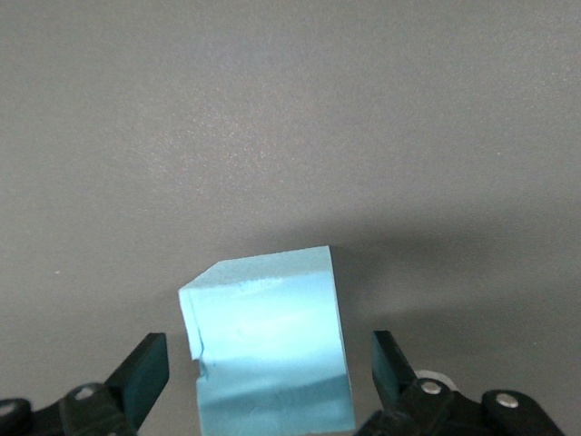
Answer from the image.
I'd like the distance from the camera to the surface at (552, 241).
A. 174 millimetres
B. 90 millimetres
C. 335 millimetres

A. 174 millimetres

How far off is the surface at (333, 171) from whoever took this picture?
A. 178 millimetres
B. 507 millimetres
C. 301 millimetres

A. 178 millimetres

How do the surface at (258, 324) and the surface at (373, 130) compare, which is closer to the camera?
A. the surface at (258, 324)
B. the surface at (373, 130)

A. the surface at (258, 324)

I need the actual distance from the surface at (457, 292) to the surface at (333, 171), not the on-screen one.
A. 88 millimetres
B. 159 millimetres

A. 88 millimetres

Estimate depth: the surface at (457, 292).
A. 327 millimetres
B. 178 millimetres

B. 178 millimetres

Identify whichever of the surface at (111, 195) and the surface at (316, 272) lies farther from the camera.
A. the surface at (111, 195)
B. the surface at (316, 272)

A. the surface at (111, 195)

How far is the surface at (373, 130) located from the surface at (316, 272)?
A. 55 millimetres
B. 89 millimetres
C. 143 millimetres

B. 89 millimetres

